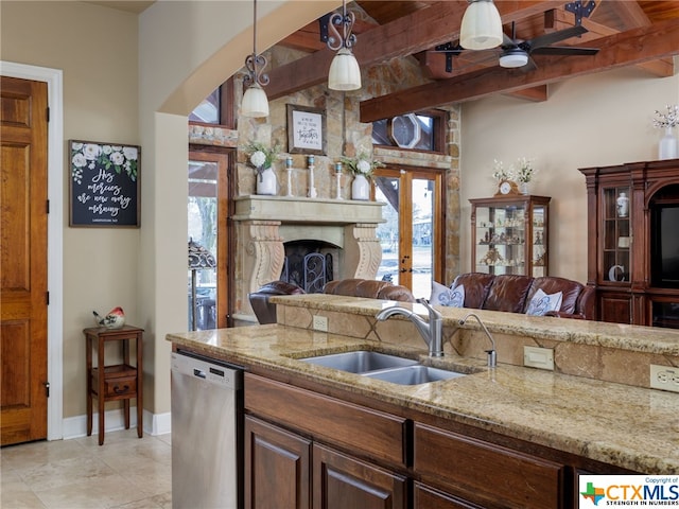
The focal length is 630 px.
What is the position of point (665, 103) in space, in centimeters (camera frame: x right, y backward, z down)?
(345, -662, -160)

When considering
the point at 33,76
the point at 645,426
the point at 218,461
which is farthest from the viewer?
the point at 33,76

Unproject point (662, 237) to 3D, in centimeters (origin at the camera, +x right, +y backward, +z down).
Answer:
(332, -645, -18)

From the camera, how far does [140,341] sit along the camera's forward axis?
431 centimetres

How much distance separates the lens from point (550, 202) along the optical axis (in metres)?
7.64

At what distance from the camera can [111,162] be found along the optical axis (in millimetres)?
4469

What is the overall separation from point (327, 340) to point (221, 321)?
3921mm

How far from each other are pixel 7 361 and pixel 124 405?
846mm

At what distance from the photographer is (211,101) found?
6512mm

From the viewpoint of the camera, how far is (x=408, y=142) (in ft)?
27.0

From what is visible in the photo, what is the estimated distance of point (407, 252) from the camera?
8.09 metres

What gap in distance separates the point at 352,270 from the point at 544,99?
10.5 feet

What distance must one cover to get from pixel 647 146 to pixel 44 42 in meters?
5.87

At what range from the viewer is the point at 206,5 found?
3.82 metres

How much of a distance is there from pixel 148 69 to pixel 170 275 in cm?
149

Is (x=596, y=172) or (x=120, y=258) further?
(x=596, y=172)

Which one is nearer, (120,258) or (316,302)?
(316,302)

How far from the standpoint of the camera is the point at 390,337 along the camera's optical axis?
106 inches

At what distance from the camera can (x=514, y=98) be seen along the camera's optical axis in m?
8.03

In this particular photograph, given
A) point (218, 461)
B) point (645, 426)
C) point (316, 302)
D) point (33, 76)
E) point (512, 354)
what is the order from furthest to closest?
point (33, 76) → point (316, 302) → point (218, 461) → point (512, 354) → point (645, 426)

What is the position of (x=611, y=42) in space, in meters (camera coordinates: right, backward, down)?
(2.33, -5.37, -1.81)

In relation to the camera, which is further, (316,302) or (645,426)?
(316,302)

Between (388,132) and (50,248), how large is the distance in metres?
4.79
